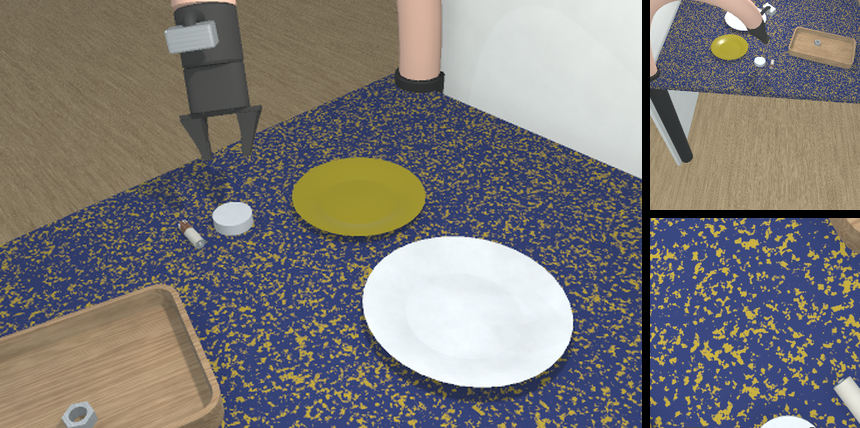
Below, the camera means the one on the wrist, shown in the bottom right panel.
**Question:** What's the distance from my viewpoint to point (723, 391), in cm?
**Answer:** Its depth is about 25.4 centimetres.

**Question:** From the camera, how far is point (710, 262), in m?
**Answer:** Close to 0.277 metres.

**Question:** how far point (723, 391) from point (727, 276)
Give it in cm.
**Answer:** Approximately 8.8 centimetres.

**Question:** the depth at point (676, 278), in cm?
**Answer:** Roughly 27.7 centimetres from the viewpoint.

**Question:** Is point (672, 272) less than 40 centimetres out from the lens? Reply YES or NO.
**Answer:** YES

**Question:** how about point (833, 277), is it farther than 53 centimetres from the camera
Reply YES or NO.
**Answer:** NO

